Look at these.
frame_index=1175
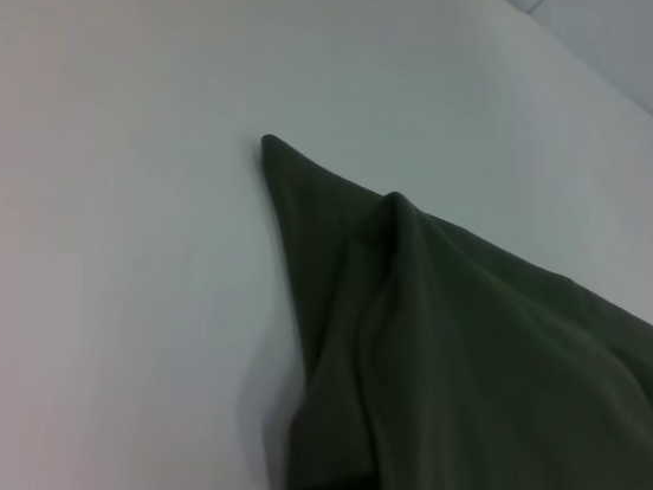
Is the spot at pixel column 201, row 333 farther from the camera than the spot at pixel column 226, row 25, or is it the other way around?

The spot at pixel column 226, row 25, I'd say.

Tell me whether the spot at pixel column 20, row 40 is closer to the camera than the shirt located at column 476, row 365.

yes

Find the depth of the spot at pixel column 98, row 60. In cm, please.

Looks like 29.8 cm.

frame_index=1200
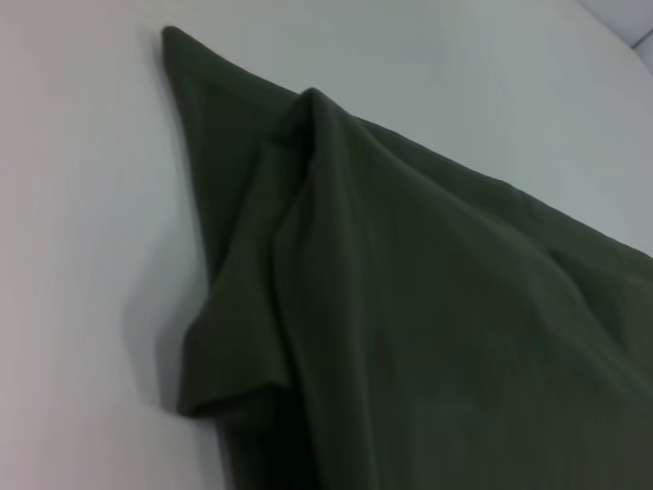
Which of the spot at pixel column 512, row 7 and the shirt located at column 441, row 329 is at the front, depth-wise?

The shirt located at column 441, row 329 is closest.

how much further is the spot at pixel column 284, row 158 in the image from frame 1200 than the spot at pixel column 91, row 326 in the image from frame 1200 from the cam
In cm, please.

Roughly 9.4 cm farther from the camera.

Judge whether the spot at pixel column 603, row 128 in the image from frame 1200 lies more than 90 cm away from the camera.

no

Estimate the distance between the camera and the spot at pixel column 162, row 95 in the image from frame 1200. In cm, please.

Roughly 28.2 cm.

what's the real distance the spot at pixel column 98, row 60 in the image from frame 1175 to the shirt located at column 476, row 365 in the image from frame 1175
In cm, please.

21.1 cm or so.

